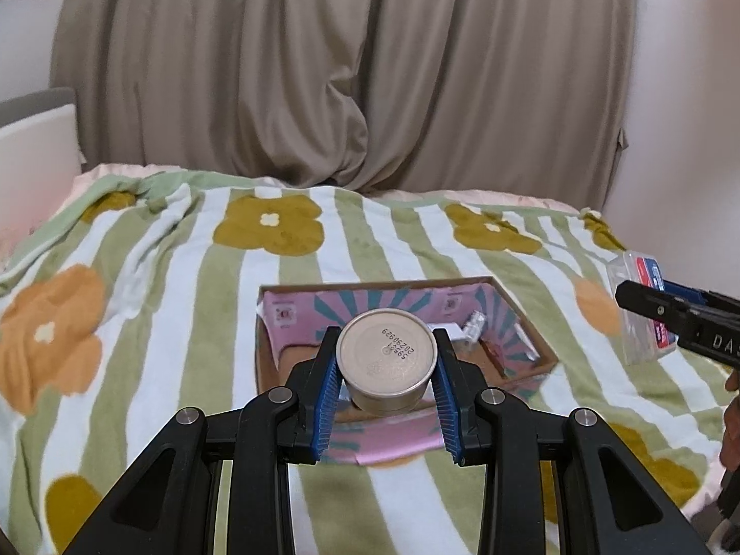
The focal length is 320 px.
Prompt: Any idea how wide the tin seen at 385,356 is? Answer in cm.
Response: Around 3.3 centimetres.

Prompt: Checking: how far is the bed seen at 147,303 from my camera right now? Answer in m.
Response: Around 0.397 metres.

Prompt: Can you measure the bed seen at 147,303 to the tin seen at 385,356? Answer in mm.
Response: Around 490 millimetres.

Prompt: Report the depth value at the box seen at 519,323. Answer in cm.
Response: Around 37.4 centimetres.

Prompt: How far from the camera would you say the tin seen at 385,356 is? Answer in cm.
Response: Around 10.1 centimetres.

